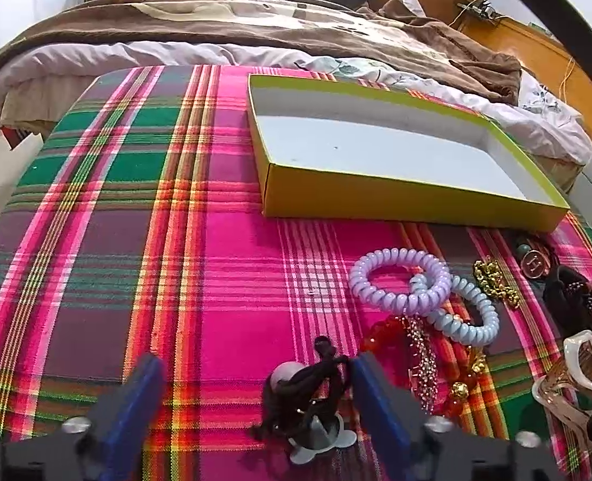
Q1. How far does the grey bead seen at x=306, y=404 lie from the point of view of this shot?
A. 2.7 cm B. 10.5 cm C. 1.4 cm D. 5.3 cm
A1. B. 10.5 cm

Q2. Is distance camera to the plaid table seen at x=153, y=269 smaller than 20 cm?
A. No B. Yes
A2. B. Yes

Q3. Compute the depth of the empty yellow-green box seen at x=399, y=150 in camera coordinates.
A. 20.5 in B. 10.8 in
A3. B. 10.8 in

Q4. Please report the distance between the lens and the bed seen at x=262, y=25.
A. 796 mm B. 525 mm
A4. A. 796 mm

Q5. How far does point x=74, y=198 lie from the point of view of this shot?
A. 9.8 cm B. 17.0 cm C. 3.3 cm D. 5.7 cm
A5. B. 17.0 cm

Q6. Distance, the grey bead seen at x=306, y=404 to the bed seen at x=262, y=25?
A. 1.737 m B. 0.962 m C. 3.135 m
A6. B. 0.962 m

